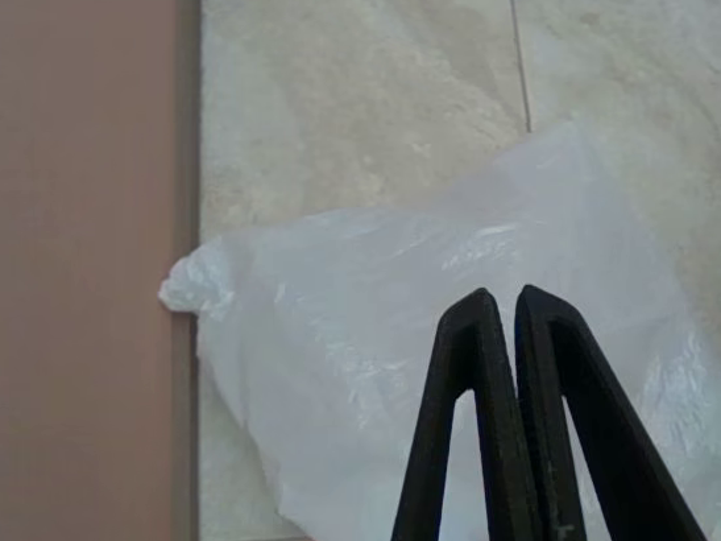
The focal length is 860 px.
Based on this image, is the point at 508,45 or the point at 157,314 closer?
the point at 157,314

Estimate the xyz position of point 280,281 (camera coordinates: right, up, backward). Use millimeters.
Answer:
(-55, -8, -591)

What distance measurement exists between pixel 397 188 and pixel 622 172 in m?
0.21

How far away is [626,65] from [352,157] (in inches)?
11.13

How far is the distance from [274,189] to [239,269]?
19.2cm

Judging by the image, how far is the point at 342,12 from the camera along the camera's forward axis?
87.2cm

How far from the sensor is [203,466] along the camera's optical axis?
2.293 ft

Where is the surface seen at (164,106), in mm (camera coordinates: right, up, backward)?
(-155, 128, -712)

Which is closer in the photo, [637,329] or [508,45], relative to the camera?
[637,329]

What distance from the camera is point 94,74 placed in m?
0.58

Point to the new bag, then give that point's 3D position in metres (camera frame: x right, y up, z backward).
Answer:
(344, 371), at (-0.011, -0.064, -0.541)

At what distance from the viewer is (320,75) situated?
840 mm

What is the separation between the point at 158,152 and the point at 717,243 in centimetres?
47.9

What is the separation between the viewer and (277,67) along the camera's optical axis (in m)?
0.85

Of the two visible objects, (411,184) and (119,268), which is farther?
(411,184)

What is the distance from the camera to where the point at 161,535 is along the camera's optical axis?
583mm

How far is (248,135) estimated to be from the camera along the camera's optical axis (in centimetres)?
81.6

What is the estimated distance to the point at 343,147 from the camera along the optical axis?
2.646 ft
